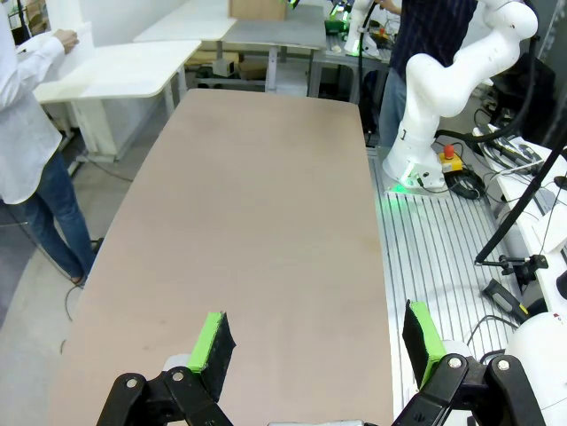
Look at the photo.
Comparing how far the surface at (106,212) and the surface at (371,88) are from the camera, the nearer is the surface at (106,212).
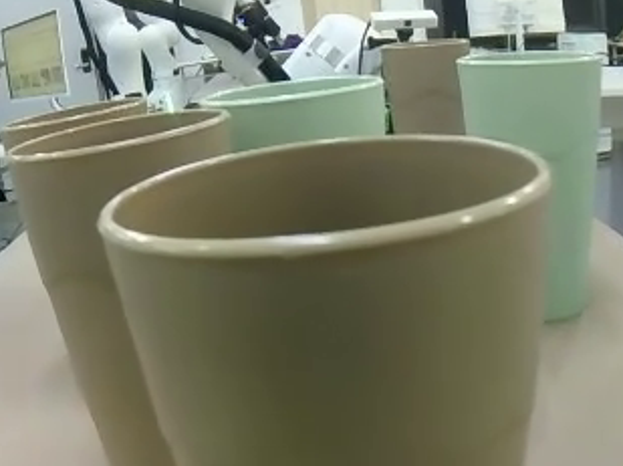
Comparing how far the surface at (428,273) and the surface at (492,29) are from the camera, the nearer is the surface at (428,273).
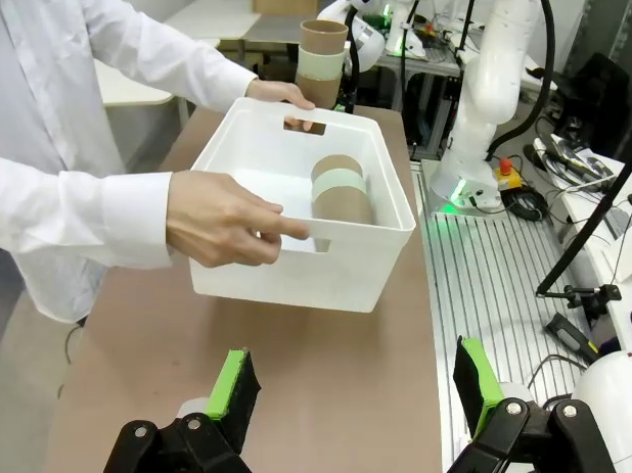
Comparing how far the surface at (143,135) and the surface at (27,326) are from the camera, the nearer is the surface at (27,326).
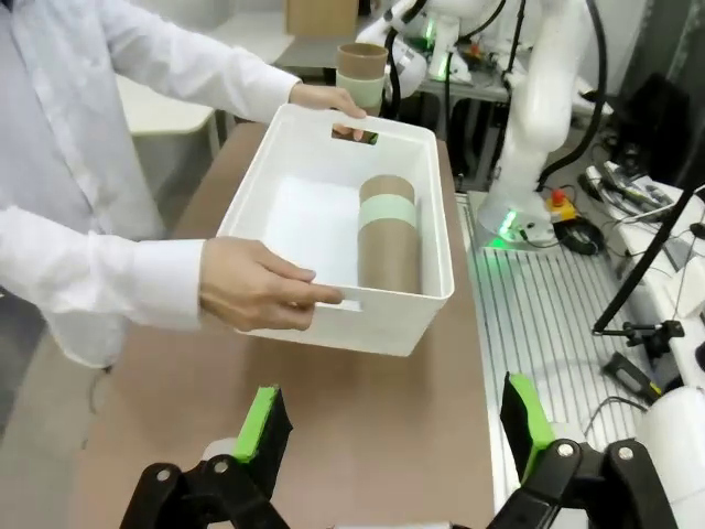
Comparing how far the surface at (44,488) and the surface at (121,53) are from the camera, the nearer is the surface at (121,53).
